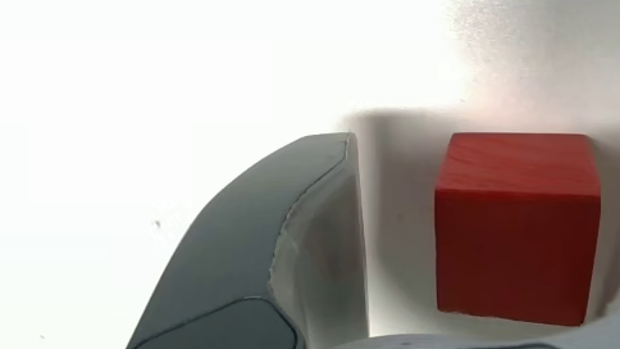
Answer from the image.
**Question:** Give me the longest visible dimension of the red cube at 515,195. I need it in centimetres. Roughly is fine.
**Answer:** Physically, the red cube at 515,195 is about 5 centimetres in length.

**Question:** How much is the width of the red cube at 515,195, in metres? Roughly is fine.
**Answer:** The red cube at 515,195 is roughly 0.04 metres across.

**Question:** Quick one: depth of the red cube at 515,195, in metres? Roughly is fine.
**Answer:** Along the camera's viewing axis, the red cube at 515,195 is 0.12 metres out.

